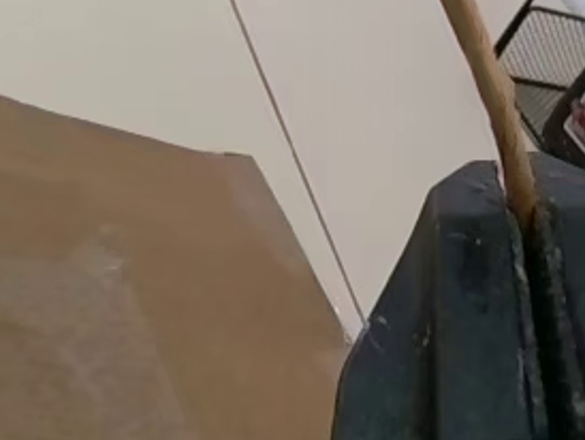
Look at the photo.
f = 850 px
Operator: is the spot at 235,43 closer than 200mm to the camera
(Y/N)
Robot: N
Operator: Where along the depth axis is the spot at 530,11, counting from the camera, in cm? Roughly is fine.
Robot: 55
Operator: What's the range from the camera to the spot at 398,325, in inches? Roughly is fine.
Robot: 3
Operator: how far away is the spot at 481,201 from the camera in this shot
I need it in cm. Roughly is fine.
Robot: 8
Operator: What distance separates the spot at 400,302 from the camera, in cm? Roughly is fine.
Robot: 7
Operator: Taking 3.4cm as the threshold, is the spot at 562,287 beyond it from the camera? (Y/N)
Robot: Y
